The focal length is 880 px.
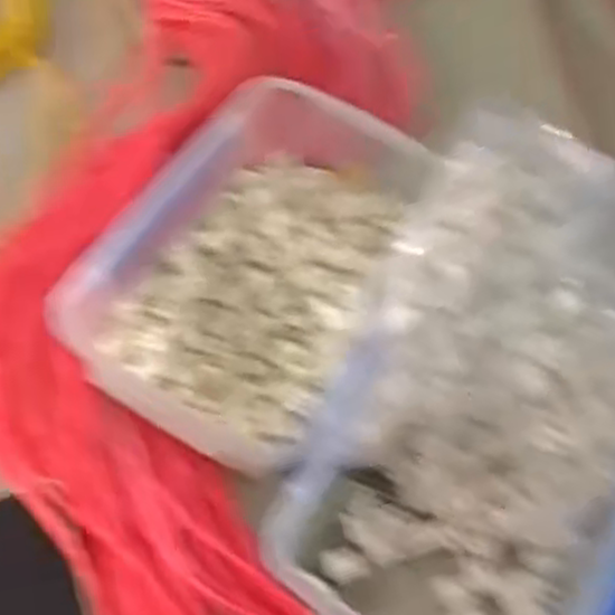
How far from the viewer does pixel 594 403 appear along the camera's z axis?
1.726ft

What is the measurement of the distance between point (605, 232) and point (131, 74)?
386mm

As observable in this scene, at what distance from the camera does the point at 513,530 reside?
1.748ft

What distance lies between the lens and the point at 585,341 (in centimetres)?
53.5

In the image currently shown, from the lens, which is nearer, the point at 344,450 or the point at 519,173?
the point at 344,450

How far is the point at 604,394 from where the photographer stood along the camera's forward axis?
1.729 ft

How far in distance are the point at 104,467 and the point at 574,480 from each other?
0.936 feet

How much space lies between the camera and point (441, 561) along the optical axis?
533 millimetres

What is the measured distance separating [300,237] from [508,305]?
143 mm

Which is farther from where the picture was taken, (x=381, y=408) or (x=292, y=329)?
(x=292, y=329)

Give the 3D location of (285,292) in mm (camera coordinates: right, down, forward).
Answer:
(-14, -10, 571)

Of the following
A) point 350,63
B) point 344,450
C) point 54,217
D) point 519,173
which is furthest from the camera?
point 350,63

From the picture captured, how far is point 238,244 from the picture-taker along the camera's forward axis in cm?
57.6

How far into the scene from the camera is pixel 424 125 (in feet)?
2.49

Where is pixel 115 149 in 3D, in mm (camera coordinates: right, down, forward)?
(-145, -119, 670)

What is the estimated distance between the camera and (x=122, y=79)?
0.69 meters

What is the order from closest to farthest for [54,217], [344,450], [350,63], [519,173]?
[344,450] → [519,173] → [54,217] → [350,63]

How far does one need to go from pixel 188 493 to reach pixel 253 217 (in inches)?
7.25

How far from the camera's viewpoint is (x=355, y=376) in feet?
1.69

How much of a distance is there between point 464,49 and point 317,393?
39.7 cm

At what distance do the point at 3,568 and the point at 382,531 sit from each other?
0.747ft

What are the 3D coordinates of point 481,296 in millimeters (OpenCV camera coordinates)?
(106, -6, 531)

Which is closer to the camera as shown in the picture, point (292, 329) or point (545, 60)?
point (292, 329)
